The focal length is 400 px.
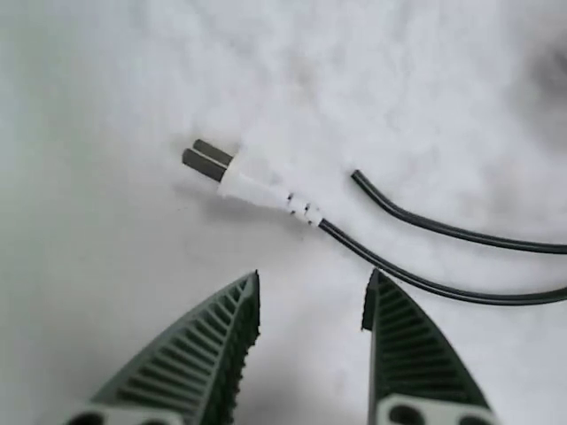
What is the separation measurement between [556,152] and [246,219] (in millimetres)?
112

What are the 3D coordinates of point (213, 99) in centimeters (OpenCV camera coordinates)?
(-2.7, -4.4, 15.2)

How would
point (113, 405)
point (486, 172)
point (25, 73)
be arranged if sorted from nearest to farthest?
point (113, 405), point (486, 172), point (25, 73)

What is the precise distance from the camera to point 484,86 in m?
0.14

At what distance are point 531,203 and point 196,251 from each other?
12.5 cm

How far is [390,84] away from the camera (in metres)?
0.14

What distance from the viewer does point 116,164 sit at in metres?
0.16

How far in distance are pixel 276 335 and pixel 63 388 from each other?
10.4 cm

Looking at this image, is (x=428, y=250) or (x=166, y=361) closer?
(x=166, y=361)

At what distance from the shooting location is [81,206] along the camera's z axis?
16.8 centimetres

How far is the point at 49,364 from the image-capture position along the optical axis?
182 millimetres

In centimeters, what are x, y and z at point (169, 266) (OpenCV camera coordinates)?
(-4.7, 2.1, 16.5)

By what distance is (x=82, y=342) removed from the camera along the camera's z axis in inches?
6.99

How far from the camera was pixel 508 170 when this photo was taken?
14.0 cm

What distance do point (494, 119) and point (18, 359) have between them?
22.4 centimetres

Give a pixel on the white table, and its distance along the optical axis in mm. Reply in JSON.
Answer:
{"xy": [107, 266], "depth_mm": 170}

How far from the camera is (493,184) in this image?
0.463 ft
